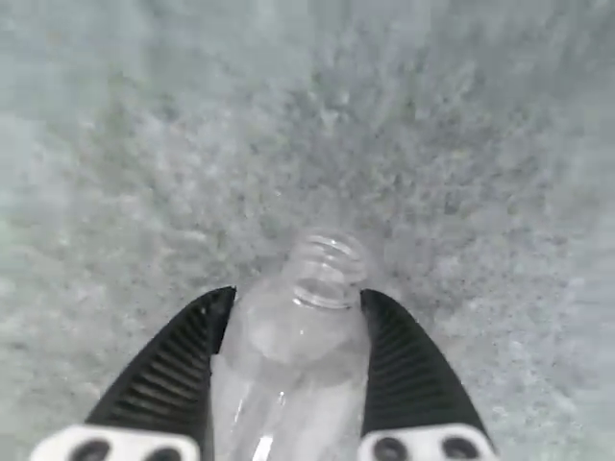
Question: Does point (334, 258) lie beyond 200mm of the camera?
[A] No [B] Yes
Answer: [A]

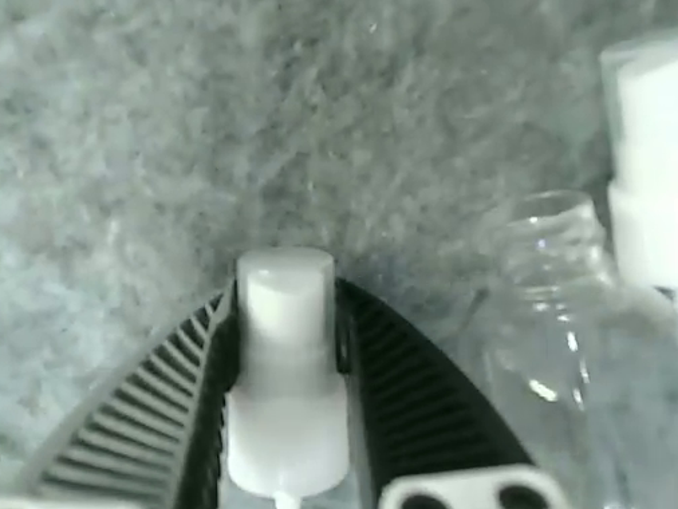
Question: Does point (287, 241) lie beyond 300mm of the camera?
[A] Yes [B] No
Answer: [B]

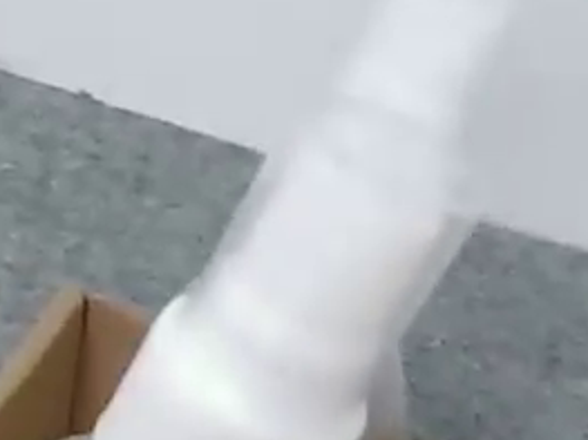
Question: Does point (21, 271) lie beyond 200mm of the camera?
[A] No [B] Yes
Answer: [B]

